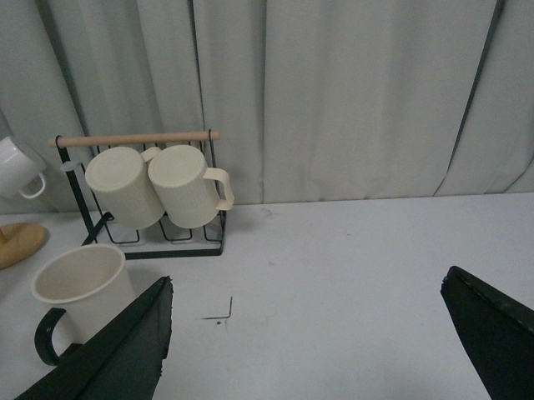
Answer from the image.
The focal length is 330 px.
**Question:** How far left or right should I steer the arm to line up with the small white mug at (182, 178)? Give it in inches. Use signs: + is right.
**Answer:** -4.6

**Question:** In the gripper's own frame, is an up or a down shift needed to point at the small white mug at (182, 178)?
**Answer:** down

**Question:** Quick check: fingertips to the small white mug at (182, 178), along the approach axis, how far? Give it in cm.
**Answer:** 30.2

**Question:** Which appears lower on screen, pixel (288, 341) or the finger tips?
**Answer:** pixel (288, 341)

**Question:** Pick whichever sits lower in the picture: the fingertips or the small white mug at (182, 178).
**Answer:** the fingertips

